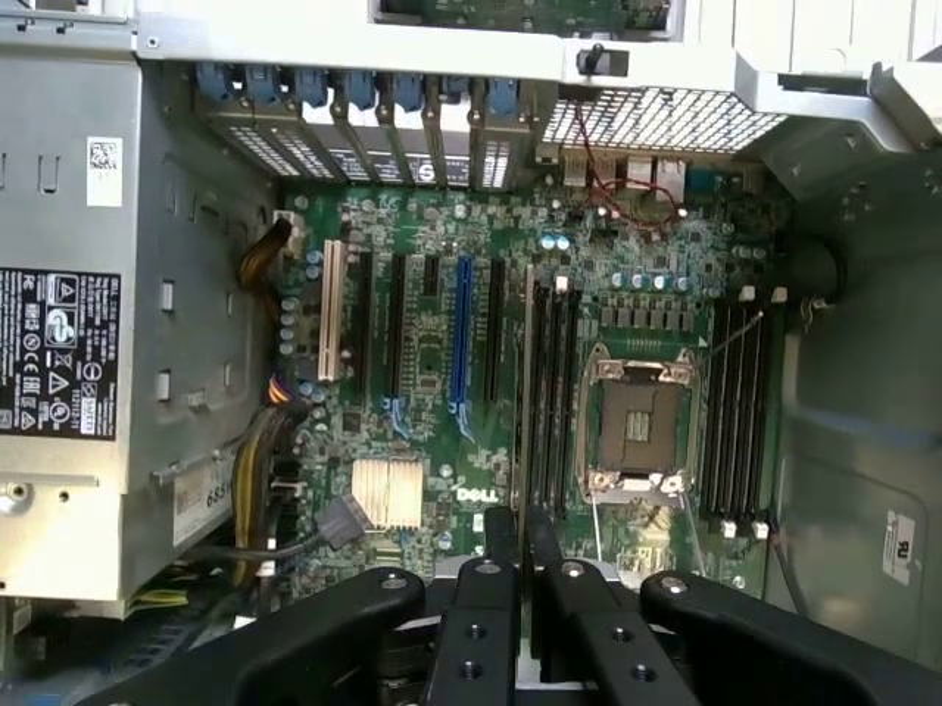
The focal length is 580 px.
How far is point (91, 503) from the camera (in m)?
0.223
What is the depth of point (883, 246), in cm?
28.8
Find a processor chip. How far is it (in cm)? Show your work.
Location: (639, 412)
Endpoints: (636, 471), (642, 384)
Apparent size = sqrt((642 - 636)^2 + (471 - 384)^2) = 87 px
Real size: about 5.6 cm
Depth = focal length * real size / apparent size = 580 * 5.6 / 87 = 37.3 cm
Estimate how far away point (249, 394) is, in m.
0.344
